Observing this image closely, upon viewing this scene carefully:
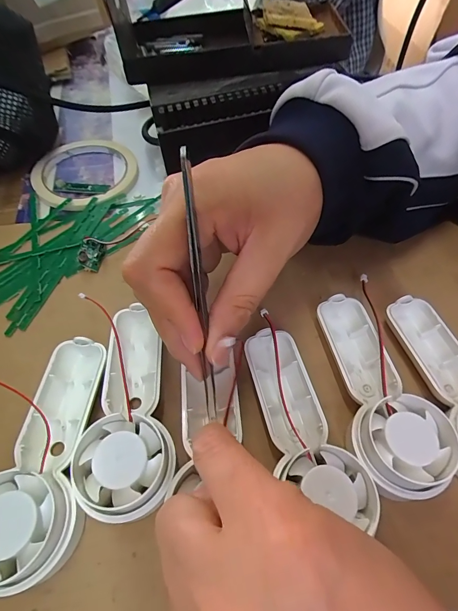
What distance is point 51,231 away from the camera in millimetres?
269

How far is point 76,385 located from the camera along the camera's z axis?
194mm

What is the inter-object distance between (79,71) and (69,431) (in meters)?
0.471

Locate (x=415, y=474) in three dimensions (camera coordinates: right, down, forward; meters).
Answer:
(0.085, 0.077, 0.156)

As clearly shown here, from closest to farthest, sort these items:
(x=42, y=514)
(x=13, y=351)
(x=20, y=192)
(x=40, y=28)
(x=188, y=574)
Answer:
1. (x=188, y=574)
2. (x=42, y=514)
3. (x=13, y=351)
4. (x=20, y=192)
5. (x=40, y=28)

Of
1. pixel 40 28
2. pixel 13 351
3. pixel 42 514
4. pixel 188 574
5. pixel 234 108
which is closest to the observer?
pixel 188 574

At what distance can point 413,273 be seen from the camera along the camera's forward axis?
0.248 meters

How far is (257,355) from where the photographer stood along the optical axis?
0.205 meters

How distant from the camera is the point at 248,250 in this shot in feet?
0.510

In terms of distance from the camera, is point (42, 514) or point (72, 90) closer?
point (42, 514)

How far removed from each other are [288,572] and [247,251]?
116mm

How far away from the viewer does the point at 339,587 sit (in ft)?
0.282

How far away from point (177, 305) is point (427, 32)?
6.135ft

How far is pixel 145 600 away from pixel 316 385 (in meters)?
0.131

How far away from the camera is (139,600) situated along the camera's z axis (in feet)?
0.484

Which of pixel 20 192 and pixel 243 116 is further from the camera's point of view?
pixel 20 192

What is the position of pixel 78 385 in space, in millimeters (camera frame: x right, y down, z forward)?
(-85, 45, 194)

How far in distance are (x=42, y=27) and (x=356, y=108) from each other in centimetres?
44.0

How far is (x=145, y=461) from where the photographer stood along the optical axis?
6.12 inches

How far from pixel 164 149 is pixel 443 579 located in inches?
11.53

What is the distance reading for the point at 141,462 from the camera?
0.155 meters

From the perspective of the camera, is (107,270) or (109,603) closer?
(109,603)

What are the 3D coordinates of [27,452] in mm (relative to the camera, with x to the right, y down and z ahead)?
(-100, 73, 169)
